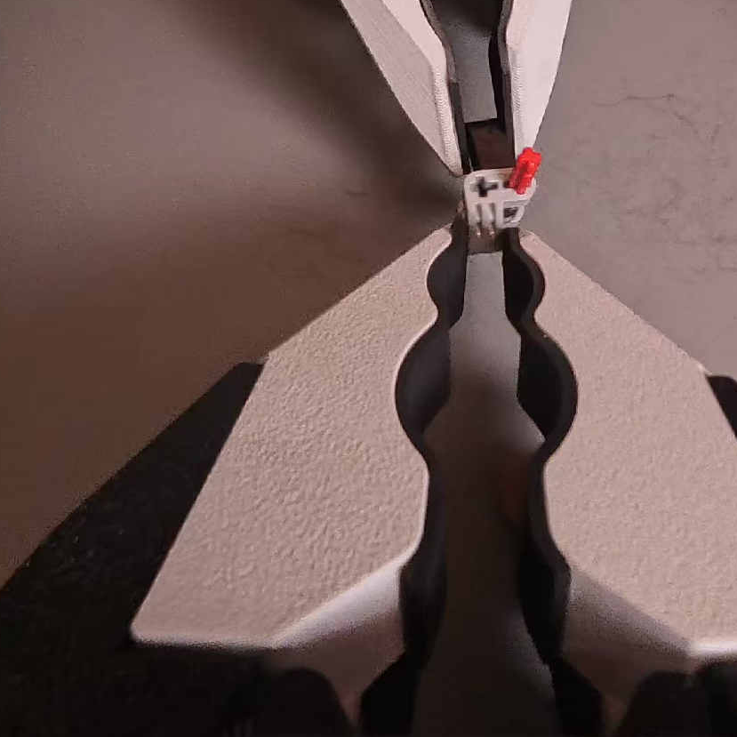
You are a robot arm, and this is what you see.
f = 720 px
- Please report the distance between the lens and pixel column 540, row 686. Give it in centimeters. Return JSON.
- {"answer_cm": 14.1}
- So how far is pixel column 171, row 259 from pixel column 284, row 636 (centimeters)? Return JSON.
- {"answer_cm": 14.8}
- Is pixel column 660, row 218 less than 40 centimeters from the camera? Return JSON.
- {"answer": true}
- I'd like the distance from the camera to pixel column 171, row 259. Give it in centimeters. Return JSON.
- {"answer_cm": 20.0}
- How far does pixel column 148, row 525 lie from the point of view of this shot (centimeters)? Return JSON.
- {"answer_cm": 8.1}
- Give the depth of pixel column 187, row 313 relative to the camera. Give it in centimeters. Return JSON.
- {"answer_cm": 19.3}
